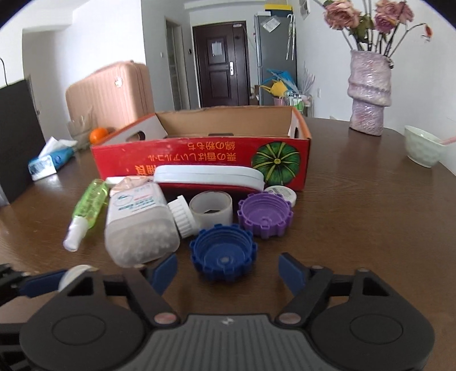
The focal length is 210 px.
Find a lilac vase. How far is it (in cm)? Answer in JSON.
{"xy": [369, 94], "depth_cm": 40.0}
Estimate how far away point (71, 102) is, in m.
0.508
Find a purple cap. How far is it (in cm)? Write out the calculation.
Location: (264, 214)
Edge pixels: (243, 199), (286, 229)
Size in pixels = √((286 − 243)² + (229 − 199)²) = 52 px
Physical size ≈ 5.1 cm
Distance = focal length × physical size ÷ size in pixels = 210 × 5.1 ÷ 52 = 20.6 cm
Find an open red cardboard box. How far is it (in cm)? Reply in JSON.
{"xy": [199, 155], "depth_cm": 25.6}
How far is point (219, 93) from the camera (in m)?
4.219
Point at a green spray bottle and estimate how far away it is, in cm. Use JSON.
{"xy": [89, 204], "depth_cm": 22.6}
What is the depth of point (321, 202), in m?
0.235
